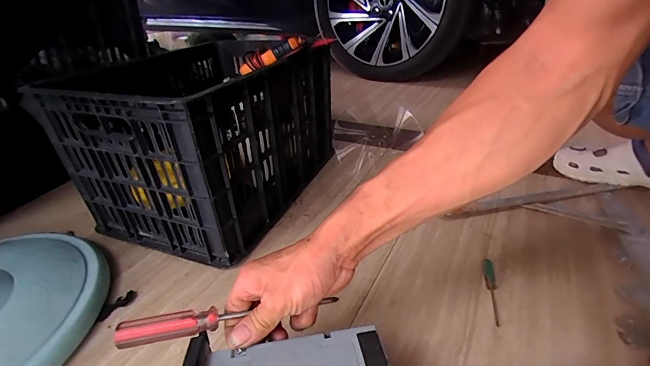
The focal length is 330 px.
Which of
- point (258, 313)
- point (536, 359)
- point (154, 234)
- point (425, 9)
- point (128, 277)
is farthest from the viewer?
point (425, 9)

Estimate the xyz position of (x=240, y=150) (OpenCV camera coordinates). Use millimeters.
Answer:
(-130, -50, 507)

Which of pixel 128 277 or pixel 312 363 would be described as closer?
pixel 312 363

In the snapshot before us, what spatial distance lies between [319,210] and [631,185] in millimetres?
622

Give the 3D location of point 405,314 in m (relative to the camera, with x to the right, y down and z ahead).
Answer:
(0.110, 0.180, 0.448)

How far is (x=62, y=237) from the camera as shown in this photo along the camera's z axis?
0.571 m

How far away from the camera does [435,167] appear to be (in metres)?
0.279

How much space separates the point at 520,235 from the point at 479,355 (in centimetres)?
26.0

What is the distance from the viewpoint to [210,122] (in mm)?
434

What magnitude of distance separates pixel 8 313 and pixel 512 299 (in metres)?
0.672

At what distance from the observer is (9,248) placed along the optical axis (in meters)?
0.549

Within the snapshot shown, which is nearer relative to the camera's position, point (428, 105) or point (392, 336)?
point (392, 336)

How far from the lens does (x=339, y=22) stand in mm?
1415

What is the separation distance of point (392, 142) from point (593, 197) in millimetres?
1060

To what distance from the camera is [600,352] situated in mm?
389

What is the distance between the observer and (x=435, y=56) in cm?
126.6

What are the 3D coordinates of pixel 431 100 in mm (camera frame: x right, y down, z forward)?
(428, -329, 1318)

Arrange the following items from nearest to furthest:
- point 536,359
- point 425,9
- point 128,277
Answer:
point 536,359 → point 128,277 → point 425,9

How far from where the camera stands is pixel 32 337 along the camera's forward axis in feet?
1.327

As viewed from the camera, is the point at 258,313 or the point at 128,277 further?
the point at 128,277

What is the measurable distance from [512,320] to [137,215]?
58.9 cm

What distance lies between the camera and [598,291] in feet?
1.493

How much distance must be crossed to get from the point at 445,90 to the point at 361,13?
0.482m
